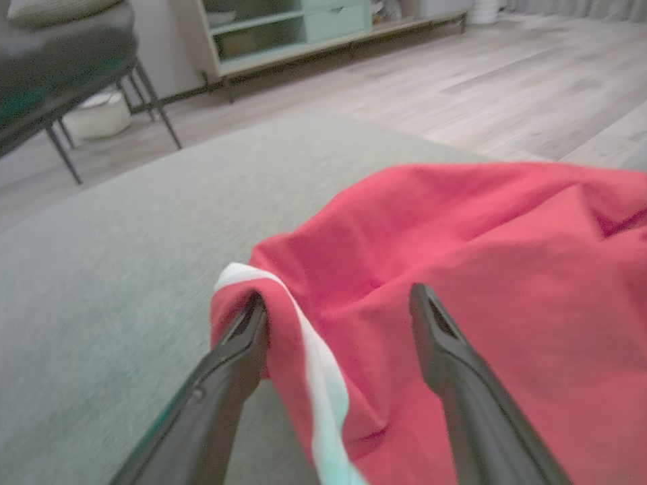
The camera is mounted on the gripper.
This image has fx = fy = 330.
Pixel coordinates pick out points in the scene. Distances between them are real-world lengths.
**How far is it from the spot at <79, 125> over to the spot at <422, 153>?**
Straight line: 190 centimeters.

**How far is it from the spot at <578, 99> over to the spot at <502, 65>?**
Straight line: 61 centimeters.

**How far is it from the spot at <603, 139> over to the spot at <20, 267>?**
Straight line: 147 centimeters.

**Can you tell how far the spot at <578, 99> is from the camera?**
Looks like 135 centimeters.

**please estimate depth for the spot at <502, 65>**
I'd say 183 centimeters.

**In this picture, how far from the camera is the spot at <603, 139>?**
Maybe 107 centimeters.

